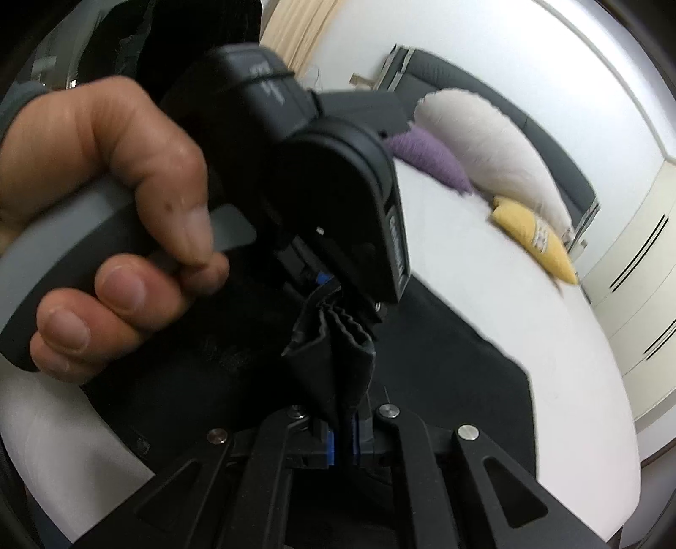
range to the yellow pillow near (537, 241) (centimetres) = 73
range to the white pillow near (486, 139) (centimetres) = 89
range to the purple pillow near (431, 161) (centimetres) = 74
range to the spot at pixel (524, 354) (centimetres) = 30
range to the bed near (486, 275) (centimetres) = 40
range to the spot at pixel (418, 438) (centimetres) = 7
